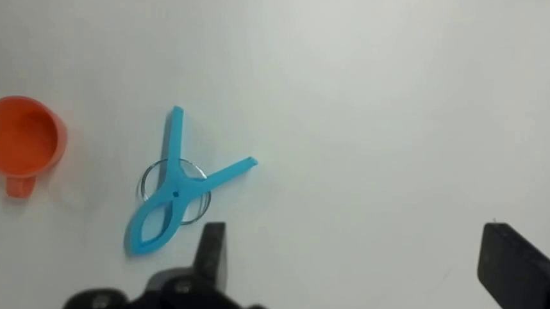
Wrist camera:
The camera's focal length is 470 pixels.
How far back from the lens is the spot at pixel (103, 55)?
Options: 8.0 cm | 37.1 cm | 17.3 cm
37.1 cm

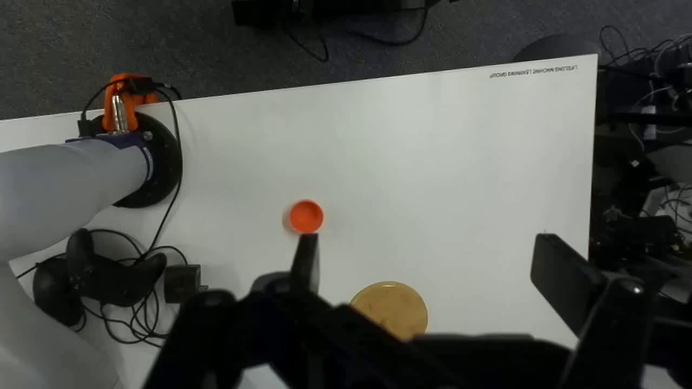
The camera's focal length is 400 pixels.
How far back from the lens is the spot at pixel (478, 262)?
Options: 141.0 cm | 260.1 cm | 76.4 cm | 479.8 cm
76.4 cm

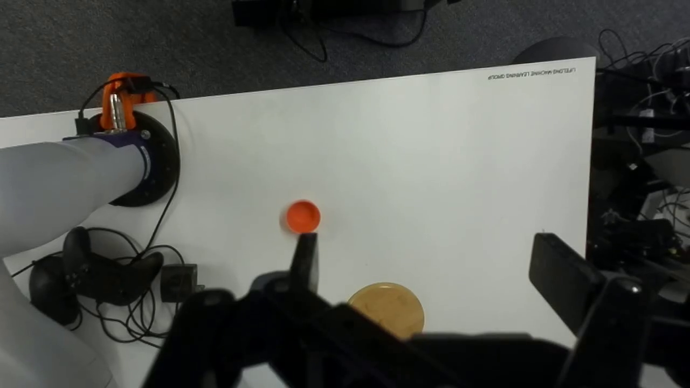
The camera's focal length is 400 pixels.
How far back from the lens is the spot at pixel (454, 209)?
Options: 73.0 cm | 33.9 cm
73.0 cm

